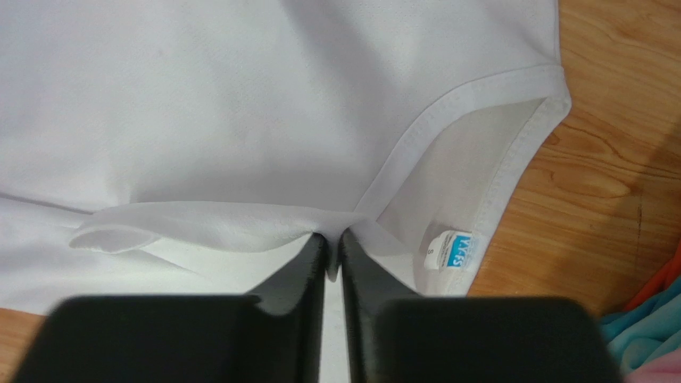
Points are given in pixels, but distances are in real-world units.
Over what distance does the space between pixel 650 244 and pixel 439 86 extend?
0.155m

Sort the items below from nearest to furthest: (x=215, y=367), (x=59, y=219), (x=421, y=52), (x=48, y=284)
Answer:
1. (x=215, y=367)
2. (x=421, y=52)
3. (x=59, y=219)
4. (x=48, y=284)

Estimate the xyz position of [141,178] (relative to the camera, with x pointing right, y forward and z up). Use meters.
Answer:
(-0.113, 0.199, 0.007)

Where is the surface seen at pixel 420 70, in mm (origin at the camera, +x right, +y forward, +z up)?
(41, 166, 58)

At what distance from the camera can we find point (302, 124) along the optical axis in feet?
0.587

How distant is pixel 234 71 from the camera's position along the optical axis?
17.2cm

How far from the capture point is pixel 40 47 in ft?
0.571

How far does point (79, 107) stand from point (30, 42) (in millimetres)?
36

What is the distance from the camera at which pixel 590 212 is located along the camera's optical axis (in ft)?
0.620

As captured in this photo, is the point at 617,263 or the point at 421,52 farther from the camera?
the point at 617,263

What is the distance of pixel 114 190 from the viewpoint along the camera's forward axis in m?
0.203

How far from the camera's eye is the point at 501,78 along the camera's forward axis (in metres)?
0.163

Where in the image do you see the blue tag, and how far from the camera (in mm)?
(455, 253), 201 mm

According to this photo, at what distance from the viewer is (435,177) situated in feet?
0.613

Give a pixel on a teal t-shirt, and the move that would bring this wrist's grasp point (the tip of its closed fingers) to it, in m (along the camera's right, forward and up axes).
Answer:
(639,335), offset (0.163, 0.032, -0.060)

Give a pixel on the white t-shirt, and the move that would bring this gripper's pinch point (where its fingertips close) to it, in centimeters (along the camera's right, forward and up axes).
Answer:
(240,119), offset (-5.0, 3.2, 5.5)

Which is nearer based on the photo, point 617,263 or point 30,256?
point 617,263

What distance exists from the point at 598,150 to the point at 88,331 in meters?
0.217

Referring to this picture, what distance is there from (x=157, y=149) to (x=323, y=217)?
0.110m

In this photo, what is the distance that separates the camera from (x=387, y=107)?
0.571 feet
